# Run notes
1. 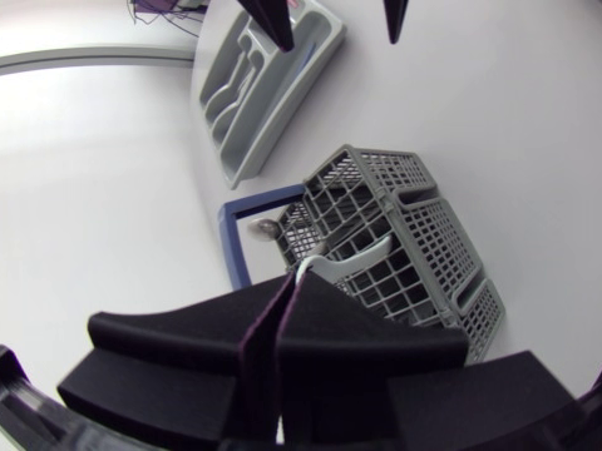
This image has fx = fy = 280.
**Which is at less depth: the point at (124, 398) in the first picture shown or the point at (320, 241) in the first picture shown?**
point at (124, 398) in the first picture shown

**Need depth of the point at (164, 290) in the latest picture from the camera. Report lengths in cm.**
64.7

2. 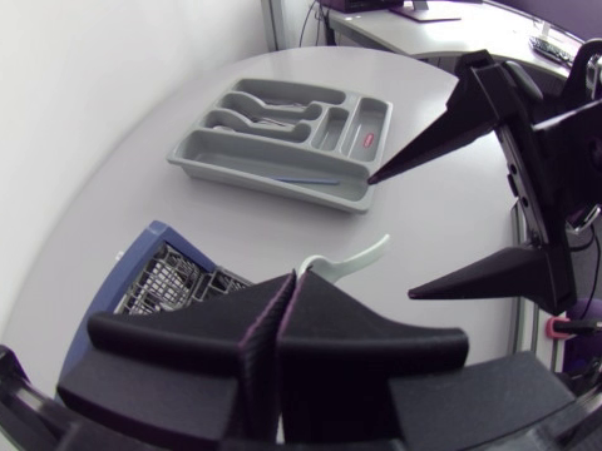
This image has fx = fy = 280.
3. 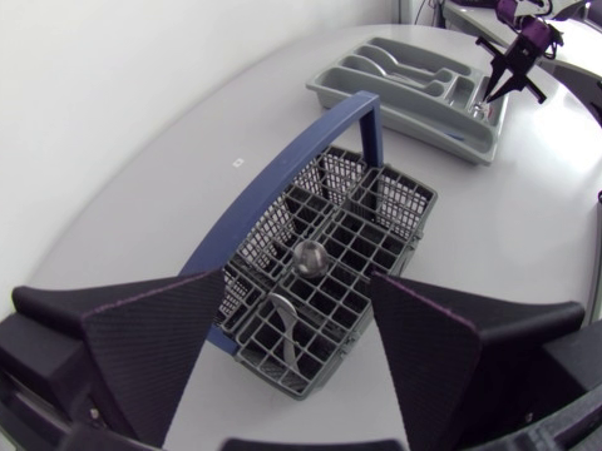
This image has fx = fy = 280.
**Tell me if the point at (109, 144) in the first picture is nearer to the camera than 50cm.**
No

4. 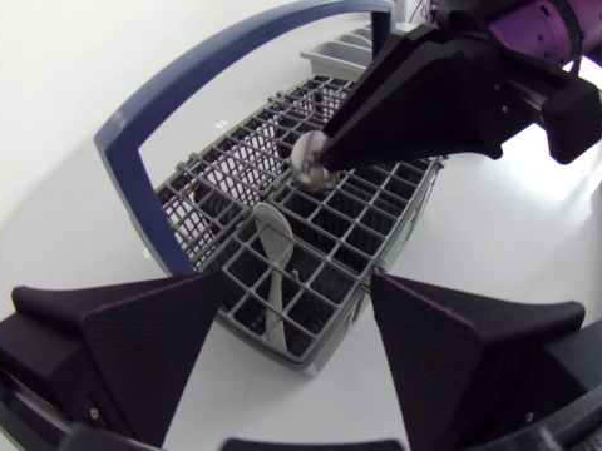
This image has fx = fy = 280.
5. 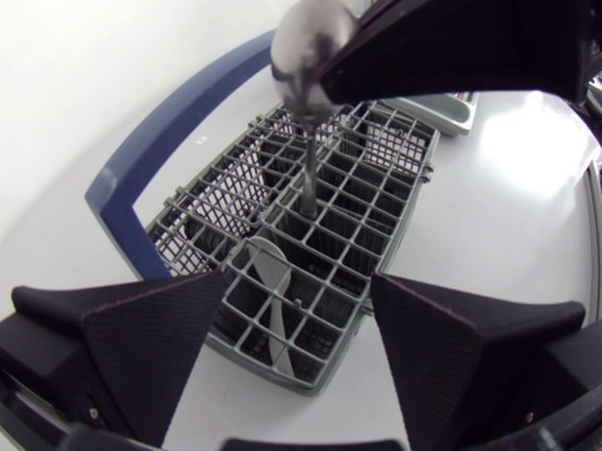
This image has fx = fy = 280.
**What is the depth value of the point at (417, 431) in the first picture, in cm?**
2.8

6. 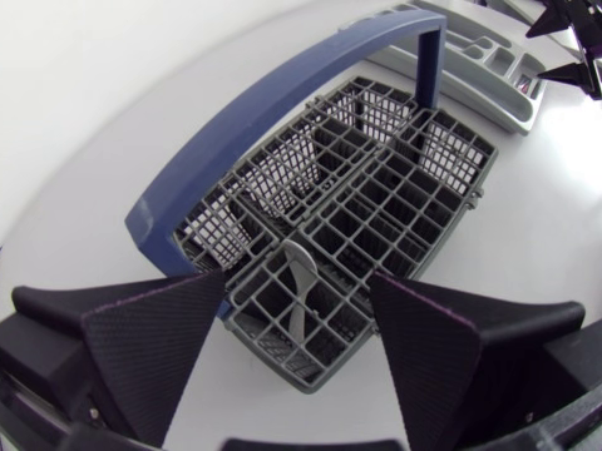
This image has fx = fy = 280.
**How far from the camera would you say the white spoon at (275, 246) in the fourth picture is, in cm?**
14.9

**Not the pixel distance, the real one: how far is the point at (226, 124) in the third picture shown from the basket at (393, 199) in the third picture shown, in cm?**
43.2

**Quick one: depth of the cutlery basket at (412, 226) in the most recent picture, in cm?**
16.5

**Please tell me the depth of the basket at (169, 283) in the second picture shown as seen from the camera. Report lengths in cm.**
25.9

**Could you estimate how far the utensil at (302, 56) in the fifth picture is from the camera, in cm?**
6.9

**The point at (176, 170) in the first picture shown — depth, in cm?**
83.9

